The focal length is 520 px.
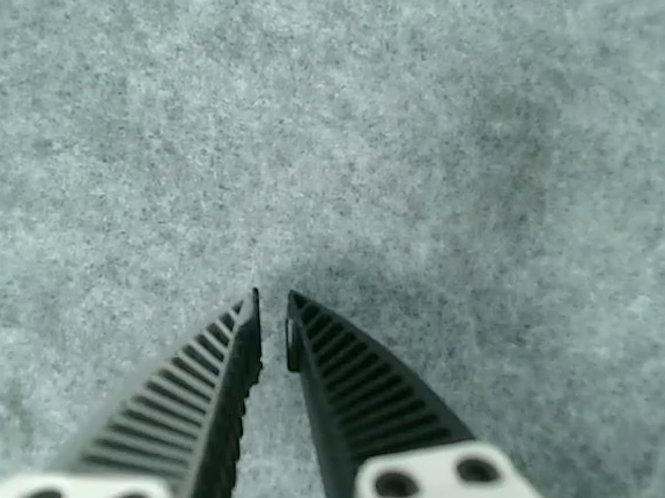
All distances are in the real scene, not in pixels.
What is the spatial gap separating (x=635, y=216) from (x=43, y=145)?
0.551 feet

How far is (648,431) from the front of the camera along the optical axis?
5.90 inches

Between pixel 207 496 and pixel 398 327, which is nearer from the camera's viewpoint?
pixel 207 496

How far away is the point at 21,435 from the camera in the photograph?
13.5cm

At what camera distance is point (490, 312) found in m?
0.148

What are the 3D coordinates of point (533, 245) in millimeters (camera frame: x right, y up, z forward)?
(57, 1, 151)

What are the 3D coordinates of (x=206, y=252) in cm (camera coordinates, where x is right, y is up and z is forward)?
(-3.5, -0.1, 14.2)

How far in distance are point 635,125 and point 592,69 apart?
0.021 meters

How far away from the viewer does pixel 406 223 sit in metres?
0.148

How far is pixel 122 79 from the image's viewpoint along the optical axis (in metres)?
0.144

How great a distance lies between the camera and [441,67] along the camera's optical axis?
0.500 feet

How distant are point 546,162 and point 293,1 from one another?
0.086 meters

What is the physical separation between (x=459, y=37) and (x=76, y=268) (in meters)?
0.126

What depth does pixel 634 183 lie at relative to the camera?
155mm

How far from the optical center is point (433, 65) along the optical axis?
15.2 cm

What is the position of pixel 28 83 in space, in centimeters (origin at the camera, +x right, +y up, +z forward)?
(-8.3, 4.5, 14.2)

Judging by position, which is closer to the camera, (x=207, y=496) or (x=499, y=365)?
(x=207, y=496)

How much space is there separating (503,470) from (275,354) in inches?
3.07

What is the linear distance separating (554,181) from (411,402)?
0.301 feet

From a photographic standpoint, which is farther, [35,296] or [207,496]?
[35,296]

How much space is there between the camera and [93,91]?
0.143 metres
